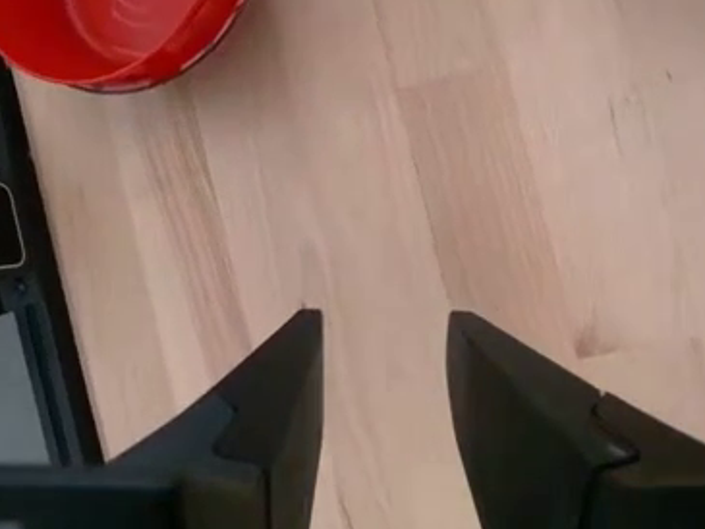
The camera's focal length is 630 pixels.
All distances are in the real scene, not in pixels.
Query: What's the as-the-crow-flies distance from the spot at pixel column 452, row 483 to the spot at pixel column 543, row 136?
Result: 15.8 cm
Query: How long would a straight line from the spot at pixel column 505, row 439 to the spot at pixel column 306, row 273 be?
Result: 21.5 cm
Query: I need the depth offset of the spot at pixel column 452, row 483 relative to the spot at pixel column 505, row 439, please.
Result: 20.3 cm
